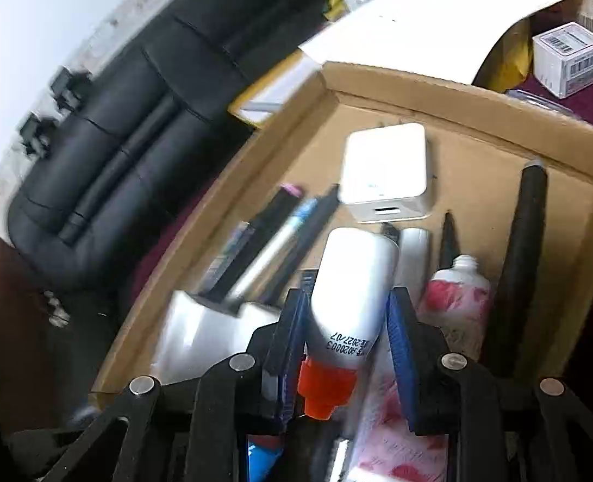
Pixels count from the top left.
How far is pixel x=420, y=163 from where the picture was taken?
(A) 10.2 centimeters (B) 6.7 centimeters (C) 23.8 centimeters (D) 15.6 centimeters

(D)

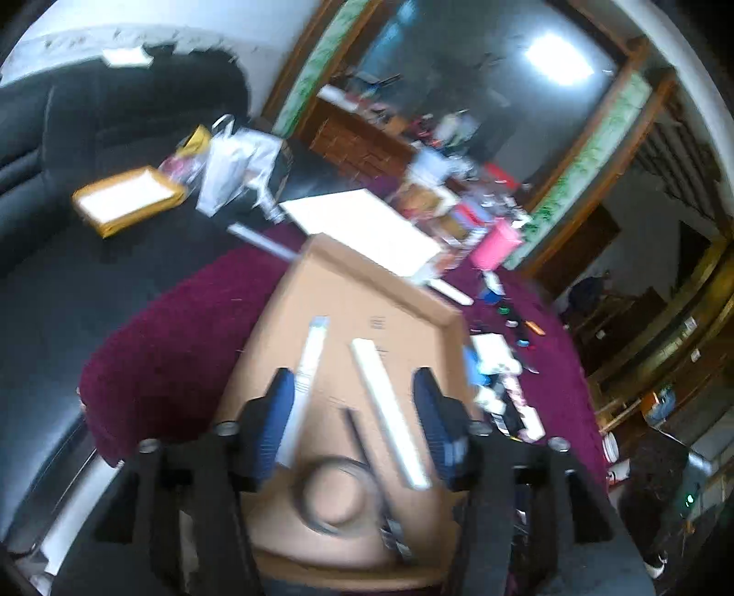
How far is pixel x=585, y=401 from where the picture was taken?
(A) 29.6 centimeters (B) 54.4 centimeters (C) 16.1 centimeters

(B)

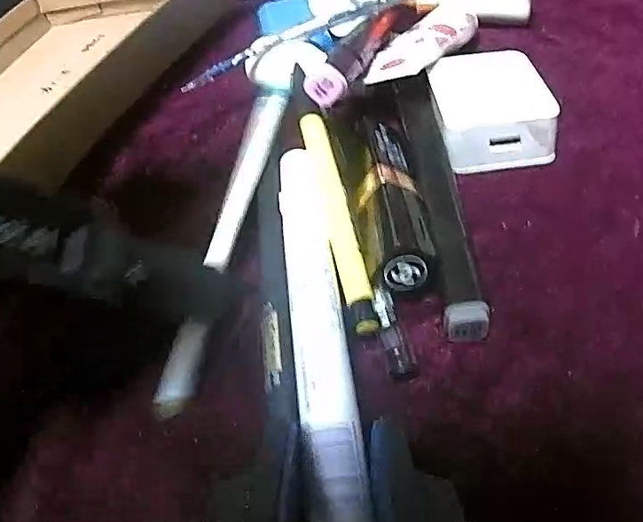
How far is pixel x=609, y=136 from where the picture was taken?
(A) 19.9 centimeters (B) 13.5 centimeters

(A)

